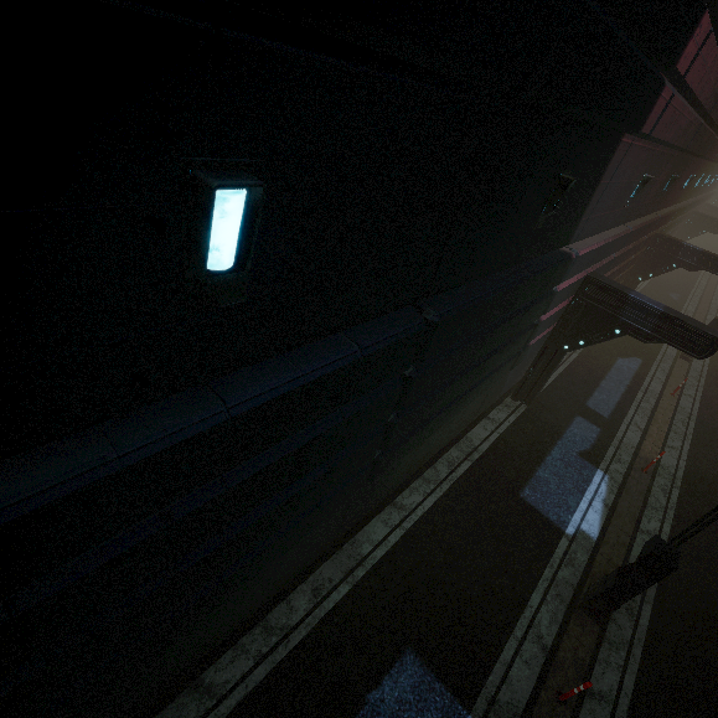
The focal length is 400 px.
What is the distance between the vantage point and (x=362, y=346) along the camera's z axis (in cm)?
409

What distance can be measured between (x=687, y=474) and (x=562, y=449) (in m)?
4.62

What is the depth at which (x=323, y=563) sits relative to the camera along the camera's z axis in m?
8.13

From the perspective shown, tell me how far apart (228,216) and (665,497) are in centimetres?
1484

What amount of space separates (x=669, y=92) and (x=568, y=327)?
6.39m

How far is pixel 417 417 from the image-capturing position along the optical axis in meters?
6.81

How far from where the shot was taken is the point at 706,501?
39.7 ft

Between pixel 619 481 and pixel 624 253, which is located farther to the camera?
pixel 624 253

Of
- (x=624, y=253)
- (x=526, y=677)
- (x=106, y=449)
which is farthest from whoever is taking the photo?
(x=624, y=253)

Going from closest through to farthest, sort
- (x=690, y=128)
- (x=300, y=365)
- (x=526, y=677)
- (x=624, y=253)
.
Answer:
(x=300, y=365)
(x=526, y=677)
(x=690, y=128)
(x=624, y=253)

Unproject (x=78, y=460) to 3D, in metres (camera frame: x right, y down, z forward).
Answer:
(-1.69, 0.61, 2.45)

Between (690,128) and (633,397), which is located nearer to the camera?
(690,128)

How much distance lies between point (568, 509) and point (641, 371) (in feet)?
36.1

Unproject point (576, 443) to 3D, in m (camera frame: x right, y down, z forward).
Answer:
(7.20, 2.79, 12.90)

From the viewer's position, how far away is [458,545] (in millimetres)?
9099

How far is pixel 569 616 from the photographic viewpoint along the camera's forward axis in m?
8.36

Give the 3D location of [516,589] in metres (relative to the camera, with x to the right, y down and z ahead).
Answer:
(3.46, 5.06, 8.56)

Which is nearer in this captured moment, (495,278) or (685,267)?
(495,278)

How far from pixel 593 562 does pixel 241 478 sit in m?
9.78

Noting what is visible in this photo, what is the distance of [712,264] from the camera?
18.1 m

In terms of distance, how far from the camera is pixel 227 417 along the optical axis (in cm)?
305

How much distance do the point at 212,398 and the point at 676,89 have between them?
34.6ft

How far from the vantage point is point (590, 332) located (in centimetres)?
1159
